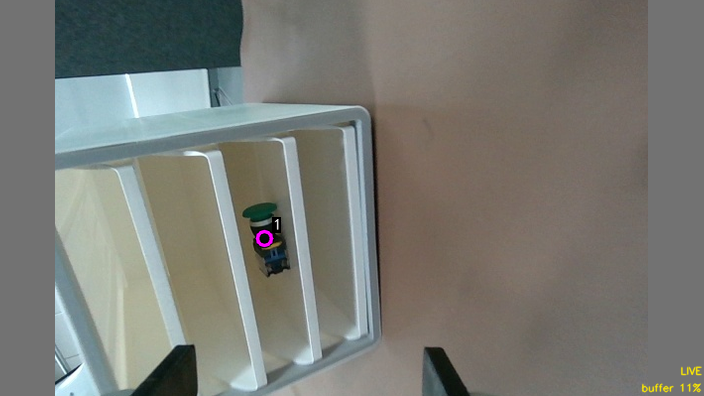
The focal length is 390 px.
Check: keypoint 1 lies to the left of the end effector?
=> Yes.
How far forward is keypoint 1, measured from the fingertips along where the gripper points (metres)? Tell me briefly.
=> Around 0.261 m to go.
